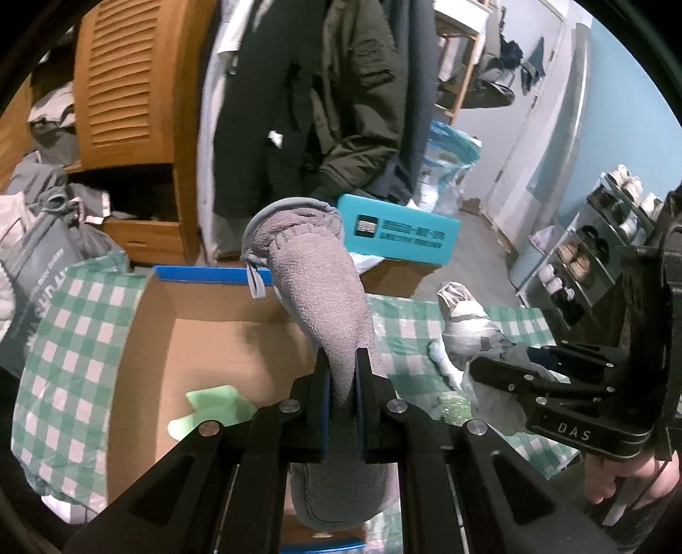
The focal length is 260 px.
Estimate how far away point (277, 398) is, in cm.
31.2
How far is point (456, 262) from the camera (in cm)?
130.5
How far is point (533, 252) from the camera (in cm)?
114.5
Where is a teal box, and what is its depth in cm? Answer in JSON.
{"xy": [377, 227], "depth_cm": 59.2}
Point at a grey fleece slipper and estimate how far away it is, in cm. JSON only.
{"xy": [294, 237], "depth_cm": 14.6}
